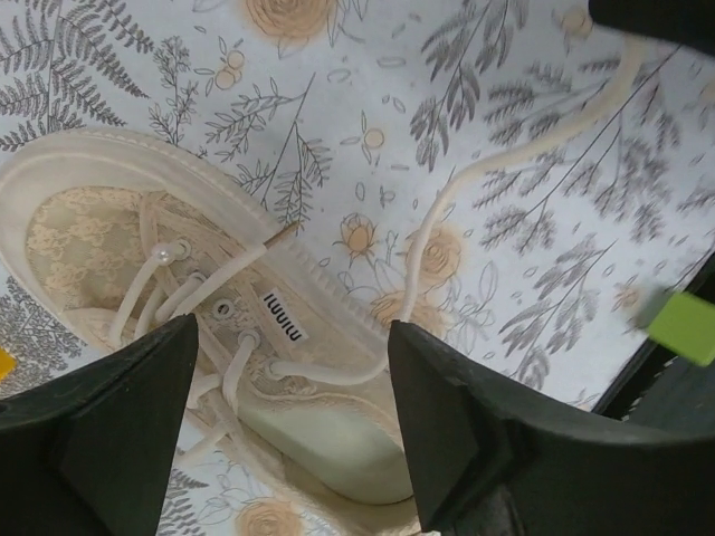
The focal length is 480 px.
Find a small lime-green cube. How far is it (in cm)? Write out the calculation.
Location: (693, 328)
Edges: (679, 354), (707, 302)
Size in pixels = √((707 - 679)² + (354 - 302)²) = 59 px
Physical size ≈ 2.6 cm
Depth = focal length · physical size / size in pixels = 480 · 2.6 / 59 = 21.2 cm
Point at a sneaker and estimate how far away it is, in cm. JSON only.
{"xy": [131, 233], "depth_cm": 21.3}
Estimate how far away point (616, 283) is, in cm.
23.5
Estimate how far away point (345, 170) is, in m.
0.235
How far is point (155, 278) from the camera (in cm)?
19.7
